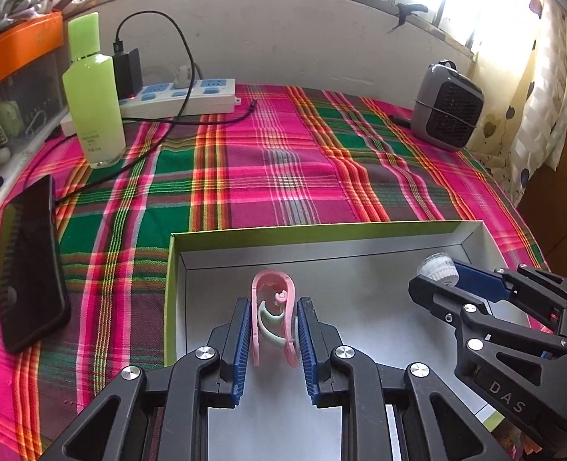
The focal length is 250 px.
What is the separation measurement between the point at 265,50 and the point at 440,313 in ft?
1.605

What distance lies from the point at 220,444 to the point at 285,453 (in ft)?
0.108

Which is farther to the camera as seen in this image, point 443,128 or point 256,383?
point 443,128

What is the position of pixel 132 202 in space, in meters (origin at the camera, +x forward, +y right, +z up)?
(0.169, -0.120, 0.024)

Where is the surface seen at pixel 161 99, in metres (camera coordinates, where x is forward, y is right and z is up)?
(0.245, -0.147, 0.164)

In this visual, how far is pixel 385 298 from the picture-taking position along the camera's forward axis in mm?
150

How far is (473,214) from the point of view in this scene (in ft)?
0.762

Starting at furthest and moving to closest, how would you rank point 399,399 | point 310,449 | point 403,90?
point 403,90, point 310,449, point 399,399

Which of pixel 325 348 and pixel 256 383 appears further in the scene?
pixel 256 383

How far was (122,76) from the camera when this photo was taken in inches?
8.59

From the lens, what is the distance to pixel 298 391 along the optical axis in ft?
0.353

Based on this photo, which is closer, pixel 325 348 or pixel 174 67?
pixel 325 348

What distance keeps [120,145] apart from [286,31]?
373 millimetres

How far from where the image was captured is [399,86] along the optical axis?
470mm

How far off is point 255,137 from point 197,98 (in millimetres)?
95

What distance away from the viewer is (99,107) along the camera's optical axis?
0.498 ft

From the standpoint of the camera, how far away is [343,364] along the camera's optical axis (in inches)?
2.76

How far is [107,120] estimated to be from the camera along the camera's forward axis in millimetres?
166

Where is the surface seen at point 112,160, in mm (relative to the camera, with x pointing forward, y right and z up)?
(194, -168, 72)

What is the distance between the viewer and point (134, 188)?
7.05 inches

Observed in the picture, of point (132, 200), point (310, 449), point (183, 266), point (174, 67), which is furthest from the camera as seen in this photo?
point (174, 67)

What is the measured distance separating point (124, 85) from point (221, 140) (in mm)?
171

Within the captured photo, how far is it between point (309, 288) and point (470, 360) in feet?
0.329
